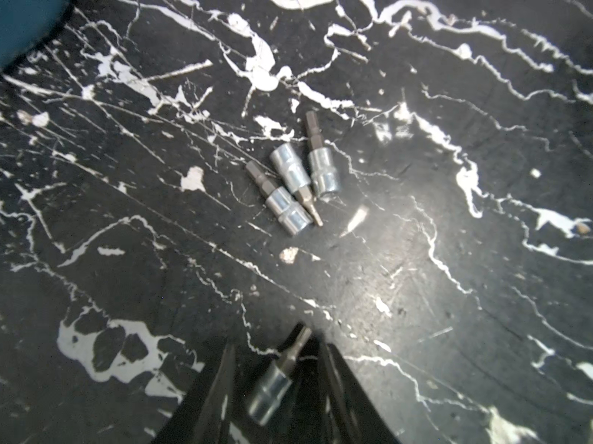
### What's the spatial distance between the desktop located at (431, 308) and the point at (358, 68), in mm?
Somewhere around 101 mm.

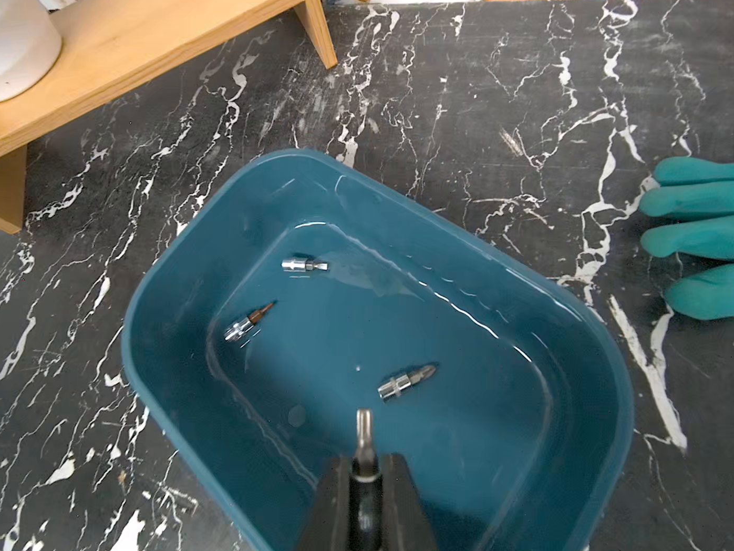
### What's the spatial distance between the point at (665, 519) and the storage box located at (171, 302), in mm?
Somewhere around 298 mm.

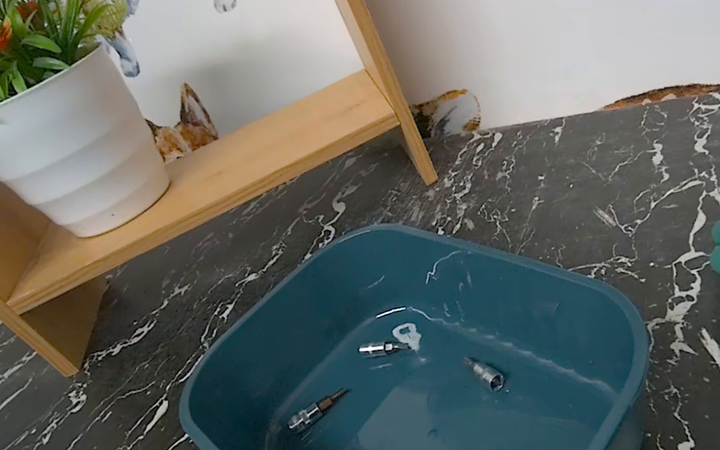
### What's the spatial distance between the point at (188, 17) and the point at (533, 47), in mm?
Somewhere around 412 mm.

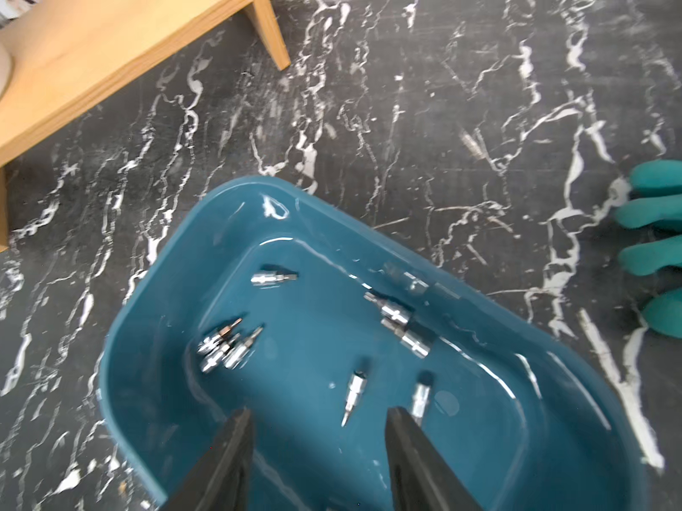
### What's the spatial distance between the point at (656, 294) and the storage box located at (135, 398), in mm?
Somewhere around 321 mm.

